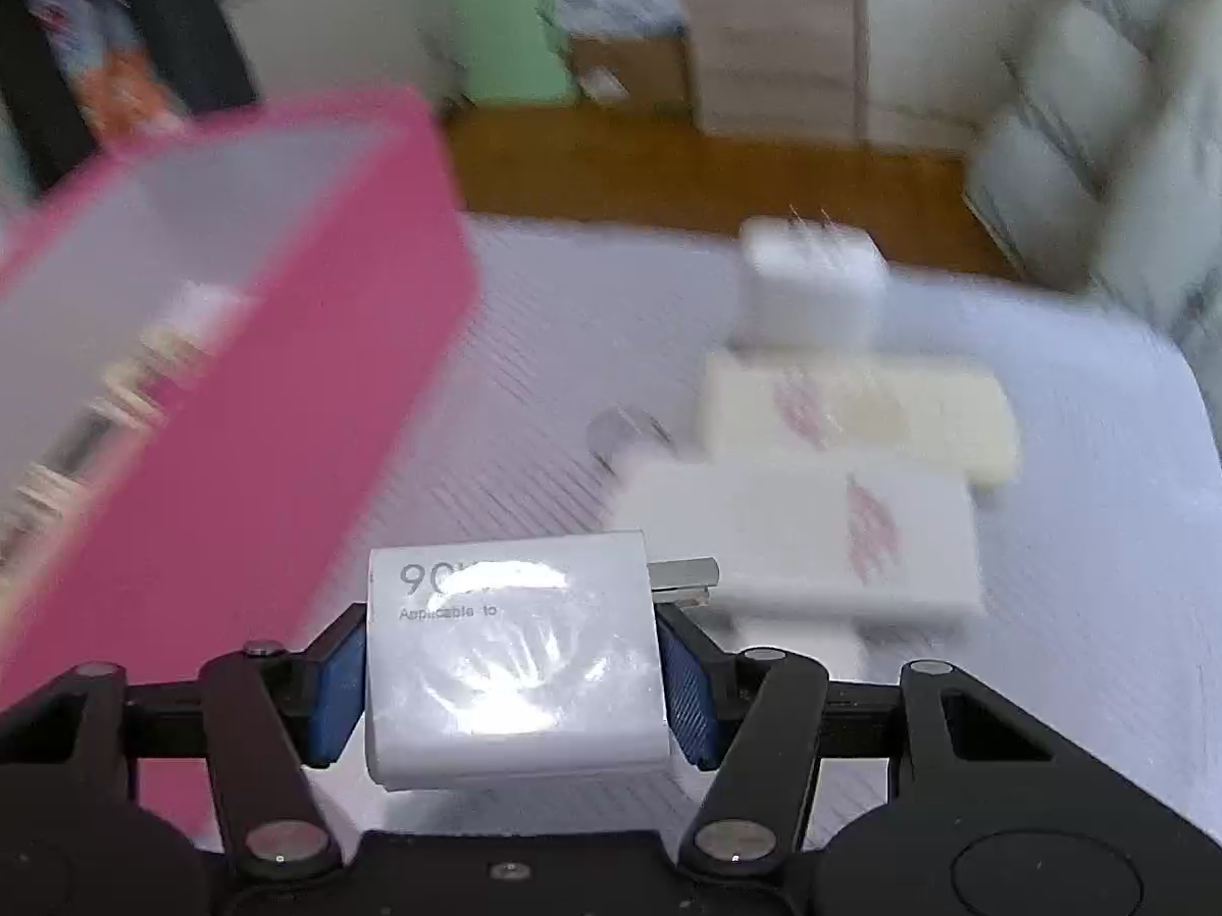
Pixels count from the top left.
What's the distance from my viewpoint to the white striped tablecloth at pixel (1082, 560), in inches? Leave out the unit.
8.4

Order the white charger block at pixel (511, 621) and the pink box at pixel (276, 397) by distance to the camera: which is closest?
white charger block

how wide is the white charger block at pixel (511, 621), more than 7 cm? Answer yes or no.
No

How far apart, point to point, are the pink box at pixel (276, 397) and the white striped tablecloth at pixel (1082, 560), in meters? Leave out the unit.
0.290

